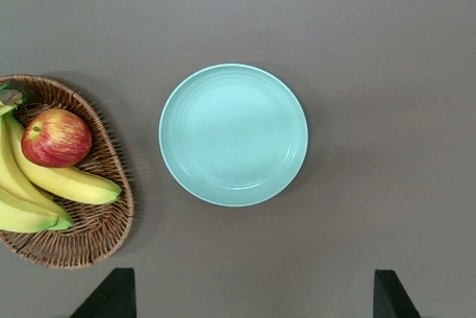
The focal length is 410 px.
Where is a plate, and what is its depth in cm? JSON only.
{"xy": [232, 136], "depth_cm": 55.5}
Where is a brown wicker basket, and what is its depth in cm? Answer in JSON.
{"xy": [101, 229], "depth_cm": 57.6}
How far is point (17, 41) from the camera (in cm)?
52.3
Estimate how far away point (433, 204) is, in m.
0.59
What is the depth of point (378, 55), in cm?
53.8
